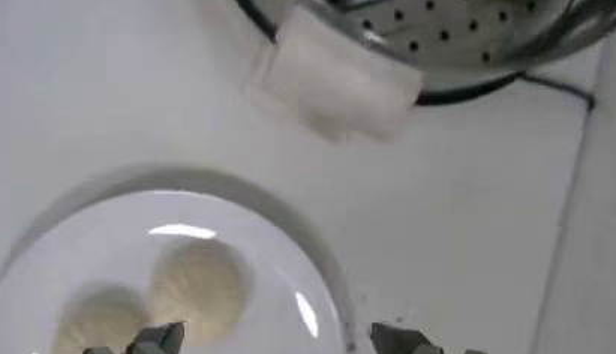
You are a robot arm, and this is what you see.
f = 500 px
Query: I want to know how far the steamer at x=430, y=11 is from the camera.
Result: Close to 35.3 cm.
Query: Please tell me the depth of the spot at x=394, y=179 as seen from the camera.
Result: 48.1 cm from the camera.
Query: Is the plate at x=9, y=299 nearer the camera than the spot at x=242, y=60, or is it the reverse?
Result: The plate at x=9, y=299.
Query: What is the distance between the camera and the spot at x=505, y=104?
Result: It's roughly 52.0 cm from the lens.
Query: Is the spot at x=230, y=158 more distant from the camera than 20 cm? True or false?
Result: true
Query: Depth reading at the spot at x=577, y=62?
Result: Depth: 54.6 cm.
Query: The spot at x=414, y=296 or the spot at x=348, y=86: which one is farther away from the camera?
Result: The more distant is the spot at x=414, y=296.
